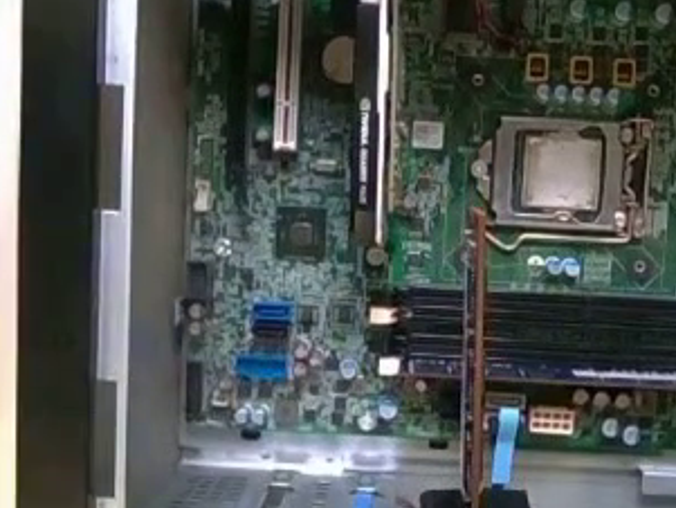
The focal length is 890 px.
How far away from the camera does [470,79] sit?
377mm

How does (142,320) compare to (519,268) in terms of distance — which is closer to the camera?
(142,320)

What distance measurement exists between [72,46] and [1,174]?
0.632 feet

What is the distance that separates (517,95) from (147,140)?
15.4 cm

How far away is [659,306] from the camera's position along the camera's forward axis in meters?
0.372

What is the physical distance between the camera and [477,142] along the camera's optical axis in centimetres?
37.8

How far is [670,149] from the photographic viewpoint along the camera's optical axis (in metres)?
0.373

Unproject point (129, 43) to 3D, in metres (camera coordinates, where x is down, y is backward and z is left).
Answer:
(-0.054, -0.234, 0.053)

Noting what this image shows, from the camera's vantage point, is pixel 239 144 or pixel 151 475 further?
pixel 239 144

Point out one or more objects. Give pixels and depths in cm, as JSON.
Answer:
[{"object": "square silver processor", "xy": [562, 169], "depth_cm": 37.1}]

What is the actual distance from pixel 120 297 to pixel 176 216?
13.6 centimetres

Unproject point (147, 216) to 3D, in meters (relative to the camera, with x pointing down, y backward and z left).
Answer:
(-0.013, -0.335, 0.070)

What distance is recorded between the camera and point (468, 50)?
0.377m

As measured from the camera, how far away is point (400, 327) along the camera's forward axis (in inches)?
14.78

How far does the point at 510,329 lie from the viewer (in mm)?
376

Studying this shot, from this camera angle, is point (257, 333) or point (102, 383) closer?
point (102, 383)

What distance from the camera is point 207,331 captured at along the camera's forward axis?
39.0 centimetres

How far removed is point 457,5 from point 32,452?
0.808 ft
